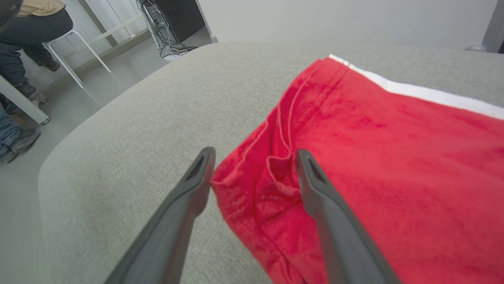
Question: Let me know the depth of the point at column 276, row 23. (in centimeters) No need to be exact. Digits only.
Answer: 72

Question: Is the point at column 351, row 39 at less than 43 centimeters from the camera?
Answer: no

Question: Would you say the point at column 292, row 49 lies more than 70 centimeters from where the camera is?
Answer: no

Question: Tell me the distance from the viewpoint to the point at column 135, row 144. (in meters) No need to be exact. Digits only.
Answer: 0.27

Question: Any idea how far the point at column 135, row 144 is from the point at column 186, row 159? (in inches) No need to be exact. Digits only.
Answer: 4

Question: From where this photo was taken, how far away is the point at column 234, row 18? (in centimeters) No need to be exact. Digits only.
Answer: 85

